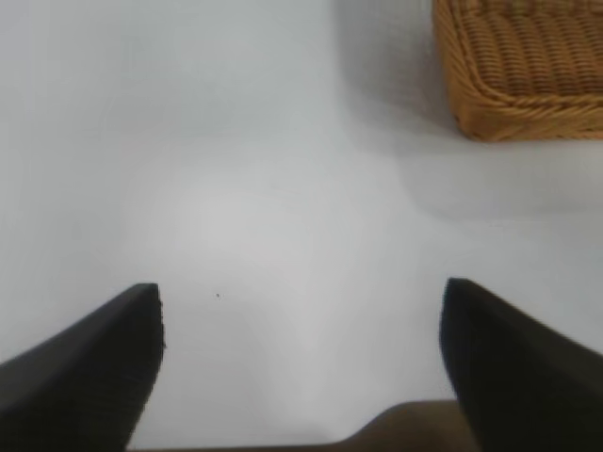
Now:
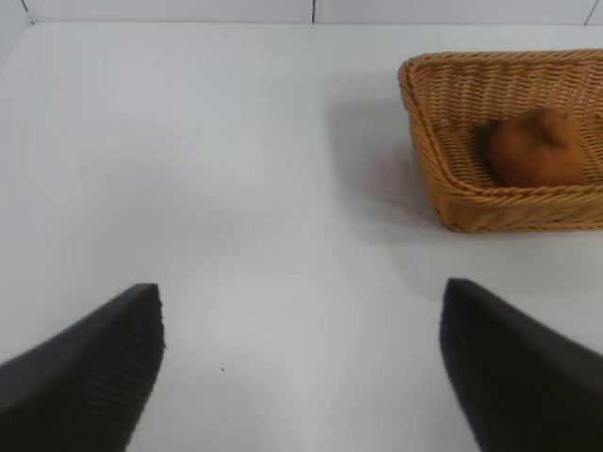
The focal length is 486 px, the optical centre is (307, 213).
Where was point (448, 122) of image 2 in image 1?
[476, 3]
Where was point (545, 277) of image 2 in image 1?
[570, 193]
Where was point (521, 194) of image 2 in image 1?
[560, 104]
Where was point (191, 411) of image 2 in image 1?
[186, 337]
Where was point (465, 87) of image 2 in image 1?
out of view
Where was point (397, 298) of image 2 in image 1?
[405, 217]
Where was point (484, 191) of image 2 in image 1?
[517, 101]
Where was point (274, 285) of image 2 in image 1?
[271, 202]
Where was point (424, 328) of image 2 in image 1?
[433, 250]
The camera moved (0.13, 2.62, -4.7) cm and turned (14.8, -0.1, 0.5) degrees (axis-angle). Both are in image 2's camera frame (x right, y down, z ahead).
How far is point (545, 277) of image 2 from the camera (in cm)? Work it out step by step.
Same point in image 1: (570, 193)
Lens distortion: small
With the camera's turn undone = (570, 193) rotated by (-14.8, 0.1, -0.5) degrees = (577, 318)
Parallax in y = 318 − 277 = 41 px
Pixels from centre = 318 − 213 = 105 px
Depth = (focal length × move down − pixels from centre × move ahead) / parallax = (486 × 2.62 − 105 × (-4.7)) / 41 = (1273.32 − (-493.5)) / 41 = 1766.82 / 41 = 43.1 cm
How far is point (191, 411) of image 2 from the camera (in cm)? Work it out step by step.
Same point in image 1: (186, 337)
Lens distortion: small
With the camera's turn undone = (186, 337) rotated by (-14.8, 0.1, -0.5) degrees = (176, 485)
Parallax in y = 485 − 411 = 74 px
Pixels from centre = 485 − 213 = 272 px
Depth = (focal length × move down − pixels from centre × move ahead) / parallax = (486 × 2.62 − 272 × (-4.7)) / 74 = (1273.32 − (-1278.4)) / 74 = 2551.72 / 74 = 34.5 cm
